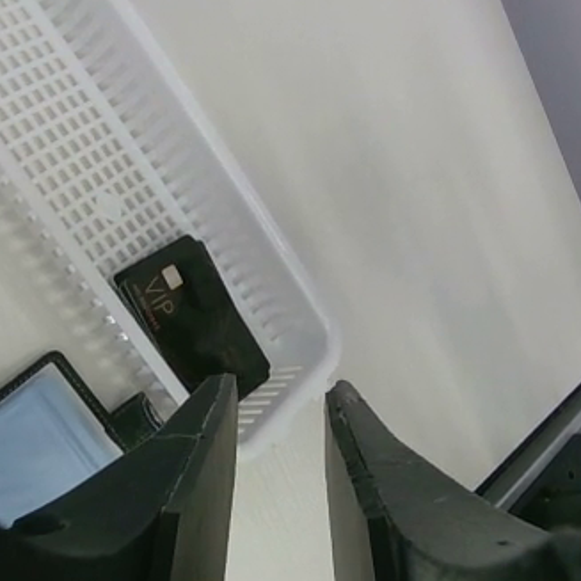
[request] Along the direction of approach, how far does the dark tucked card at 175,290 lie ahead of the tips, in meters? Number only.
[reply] 0.153
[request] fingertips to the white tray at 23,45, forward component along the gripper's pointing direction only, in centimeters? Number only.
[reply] 23.5
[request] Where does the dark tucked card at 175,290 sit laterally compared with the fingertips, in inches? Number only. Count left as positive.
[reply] +2.0
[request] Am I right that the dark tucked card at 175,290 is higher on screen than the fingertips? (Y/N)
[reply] Y
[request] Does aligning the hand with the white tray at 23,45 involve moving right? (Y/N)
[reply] N
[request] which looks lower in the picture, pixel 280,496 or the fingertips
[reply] pixel 280,496
